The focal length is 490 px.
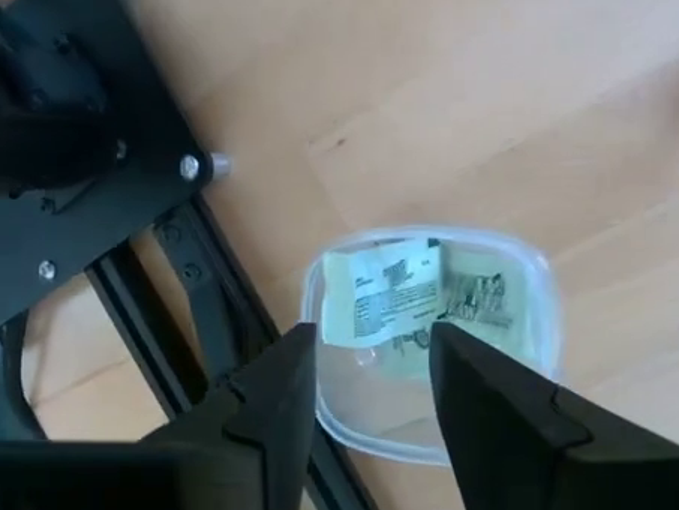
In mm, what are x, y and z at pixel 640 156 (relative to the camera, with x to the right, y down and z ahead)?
(118, -39, 196)

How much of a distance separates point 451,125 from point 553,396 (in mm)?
161

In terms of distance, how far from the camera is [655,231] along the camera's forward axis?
0.199m

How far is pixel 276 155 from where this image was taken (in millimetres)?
233

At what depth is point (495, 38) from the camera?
0.200m

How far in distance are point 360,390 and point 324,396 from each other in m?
0.019

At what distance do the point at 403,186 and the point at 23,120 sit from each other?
0.502ft

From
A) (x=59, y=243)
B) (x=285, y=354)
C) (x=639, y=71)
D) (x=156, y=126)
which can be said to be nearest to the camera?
(x=285, y=354)

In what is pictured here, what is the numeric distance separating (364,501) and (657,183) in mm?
199

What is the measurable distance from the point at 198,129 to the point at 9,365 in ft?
0.649

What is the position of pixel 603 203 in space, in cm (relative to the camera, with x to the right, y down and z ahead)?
(10.7, -2.1, 20.2)

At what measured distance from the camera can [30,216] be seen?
0.807 ft

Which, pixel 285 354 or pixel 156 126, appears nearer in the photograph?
pixel 285 354

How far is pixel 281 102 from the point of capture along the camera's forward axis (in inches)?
8.96

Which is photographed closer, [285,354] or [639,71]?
[285,354]

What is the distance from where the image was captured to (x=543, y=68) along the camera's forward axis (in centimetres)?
19.8

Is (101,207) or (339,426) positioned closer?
(339,426)

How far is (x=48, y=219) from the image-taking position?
243 mm

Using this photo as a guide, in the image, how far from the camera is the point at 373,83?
21.6cm

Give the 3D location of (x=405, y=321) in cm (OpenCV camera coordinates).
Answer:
(2.5, 2.6, 18.8)

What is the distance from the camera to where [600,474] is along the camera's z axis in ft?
0.165

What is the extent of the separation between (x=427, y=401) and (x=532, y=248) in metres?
0.087

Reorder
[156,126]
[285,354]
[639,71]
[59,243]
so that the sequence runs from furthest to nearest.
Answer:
[59,243] > [156,126] > [639,71] > [285,354]
